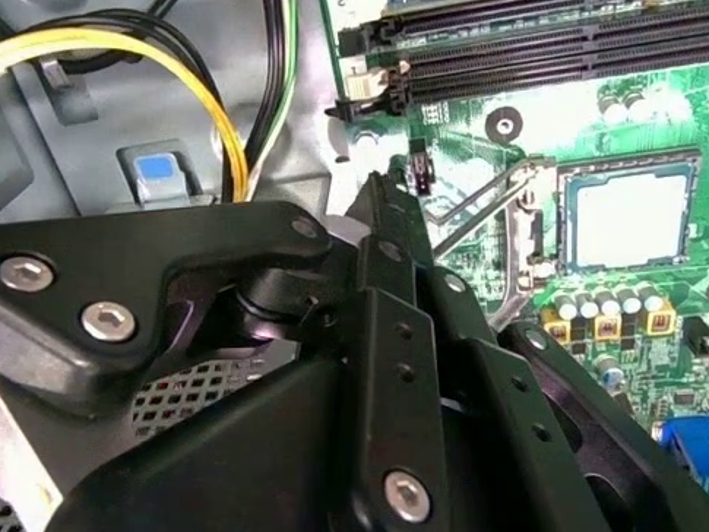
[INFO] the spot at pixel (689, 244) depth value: 20.1 cm
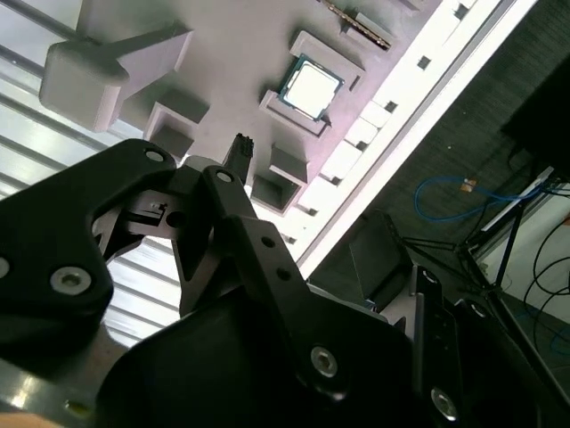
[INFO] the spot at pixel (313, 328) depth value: 7.1 cm
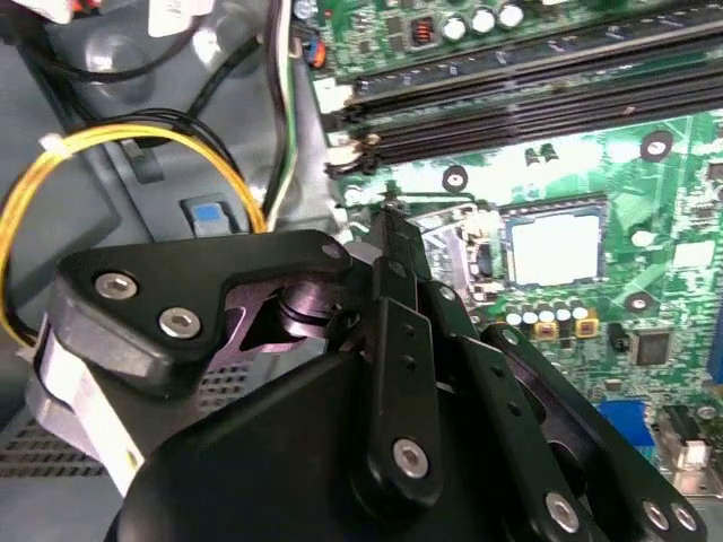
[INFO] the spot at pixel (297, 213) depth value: 21.5 cm
